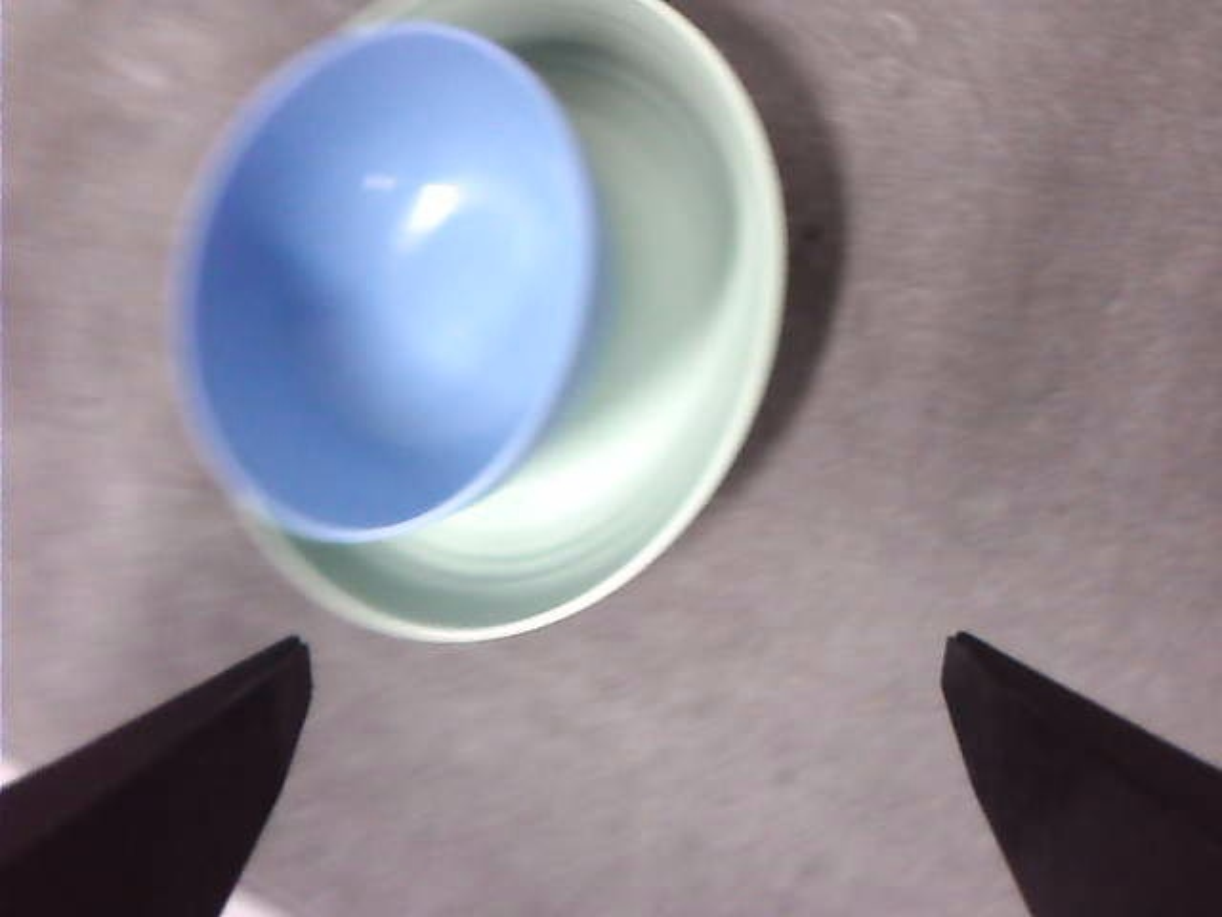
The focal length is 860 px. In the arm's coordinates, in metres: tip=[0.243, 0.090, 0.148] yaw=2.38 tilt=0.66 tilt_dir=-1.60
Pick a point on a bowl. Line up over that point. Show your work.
Bowl: at (384, 268)
Where the gripper would land: (837, 608)
Error right in the picture ~ -0.147 m
Error up in the picture ~ 0.110 m
Picture right, in the arm's axes = (cos(yaw), sin(yaw)) = (cos(2.38), sin(2.38)) = (-0.724, 0.690)
Picture up, in the arm's axes = (-sin(yaw), cos(yaw)) = (-0.690, -0.724)
Move = error right * picture right + error up * picture up = -0.147 * (-0.724, 0.690) + 0.110 * (-0.690, -0.724) = (0.031, -0.181) m
Goal = tip + move = (0.243, 0.090) + (0.031, -0.181) = (0.274, -0.091) m
Length of the move = sqrt(0.031**2 + (-0.181)**2) = 0.184 m
Lined up before the move (within 0.02 m)? 0.184 >= 0.02, so no
